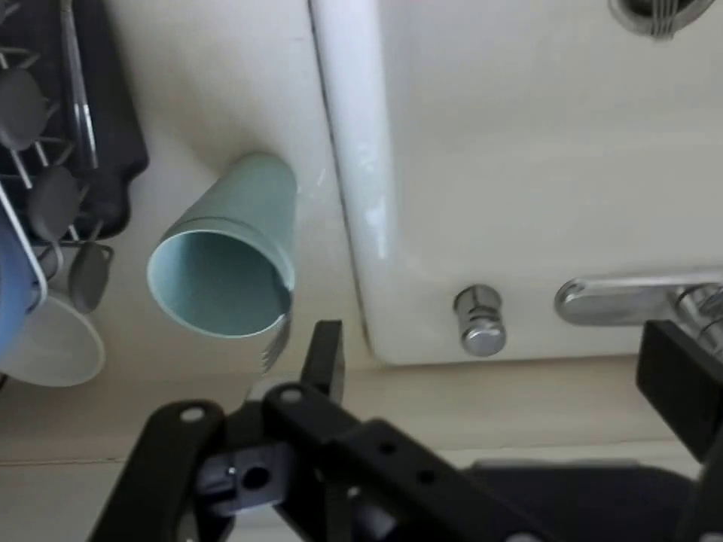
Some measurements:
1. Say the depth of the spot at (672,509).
82 mm
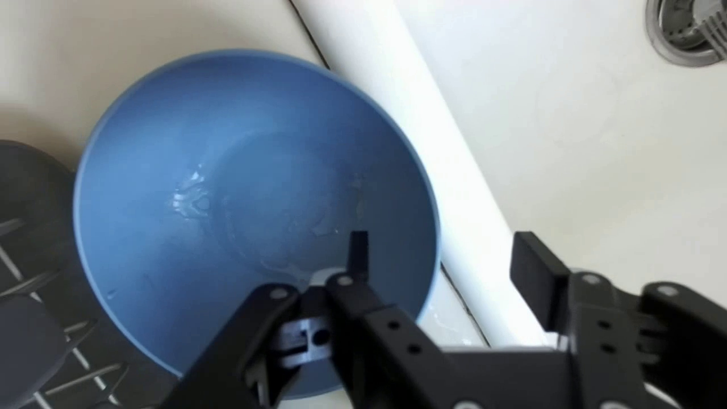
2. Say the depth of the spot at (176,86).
182 mm
